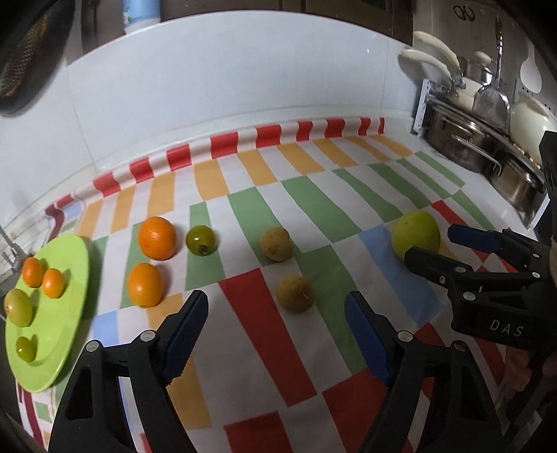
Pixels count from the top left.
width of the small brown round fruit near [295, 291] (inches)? 1.1 inches.
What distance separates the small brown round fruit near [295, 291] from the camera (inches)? 5.5 inches.
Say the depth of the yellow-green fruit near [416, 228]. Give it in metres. 0.152 metres.
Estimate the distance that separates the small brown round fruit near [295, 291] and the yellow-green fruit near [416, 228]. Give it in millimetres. 115 millimetres.
